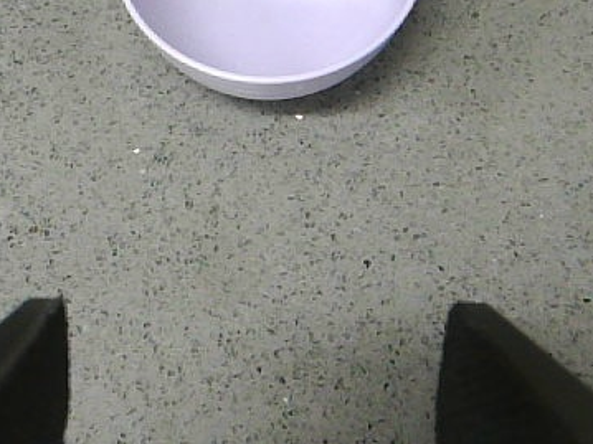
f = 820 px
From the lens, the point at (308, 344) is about 34.1 centimetres away.
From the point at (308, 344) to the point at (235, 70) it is 12.5 centimetres.
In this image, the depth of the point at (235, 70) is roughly 36.5 centimetres.
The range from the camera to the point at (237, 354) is 34.0 centimetres.
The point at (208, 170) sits 36.5 centimetres from the camera.
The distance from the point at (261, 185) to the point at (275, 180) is 0.6 centimetres.
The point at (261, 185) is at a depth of 36.3 centimetres.
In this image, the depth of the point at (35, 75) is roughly 38.0 centimetres.
